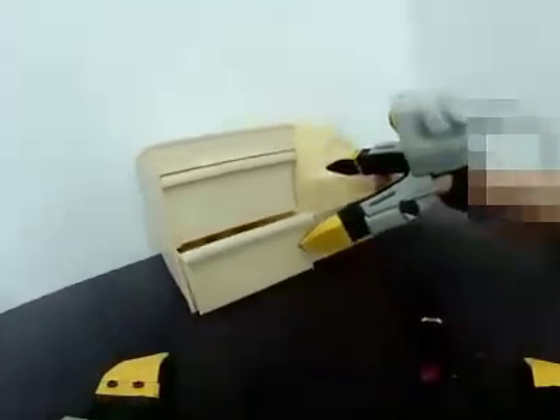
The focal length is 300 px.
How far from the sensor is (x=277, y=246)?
281 mm

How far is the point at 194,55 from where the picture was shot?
1.342ft

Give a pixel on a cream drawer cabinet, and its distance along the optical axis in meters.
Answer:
[236, 214], 0.265 meters

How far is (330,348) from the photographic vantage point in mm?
181

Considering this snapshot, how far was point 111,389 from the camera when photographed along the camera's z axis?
0.250ft

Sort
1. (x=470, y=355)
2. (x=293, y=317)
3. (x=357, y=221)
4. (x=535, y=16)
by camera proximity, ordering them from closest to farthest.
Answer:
(x=470, y=355) < (x=293, y=317) < (x=357, y=221) < (x=535, y=16)

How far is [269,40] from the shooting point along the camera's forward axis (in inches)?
18.59

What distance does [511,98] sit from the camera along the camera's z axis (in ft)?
1.712

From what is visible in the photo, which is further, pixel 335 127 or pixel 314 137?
pixel 335 127

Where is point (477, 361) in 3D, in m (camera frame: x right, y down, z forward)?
(0.113, 0.091, 0.132)

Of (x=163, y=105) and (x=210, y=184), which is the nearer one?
(x=210, y=184)

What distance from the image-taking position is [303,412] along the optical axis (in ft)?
0.435

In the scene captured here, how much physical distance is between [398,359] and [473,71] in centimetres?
73.8

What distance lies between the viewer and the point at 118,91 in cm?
35.8

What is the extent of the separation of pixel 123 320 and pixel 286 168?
219 millimetres

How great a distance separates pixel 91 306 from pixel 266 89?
16.46 inches

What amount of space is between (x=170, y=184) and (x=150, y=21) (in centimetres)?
31.6

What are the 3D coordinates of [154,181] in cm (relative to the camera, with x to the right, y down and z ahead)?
(-10.5, -2.4, 23.5)
